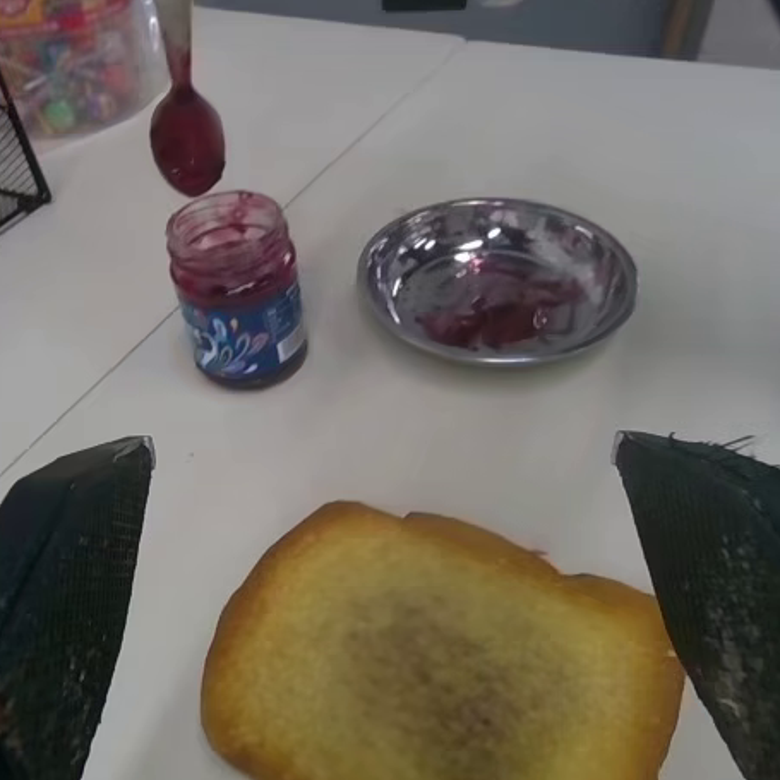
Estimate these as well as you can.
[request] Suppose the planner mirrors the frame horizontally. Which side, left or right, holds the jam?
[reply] Right.
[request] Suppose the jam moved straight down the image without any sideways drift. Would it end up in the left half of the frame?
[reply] Yes.
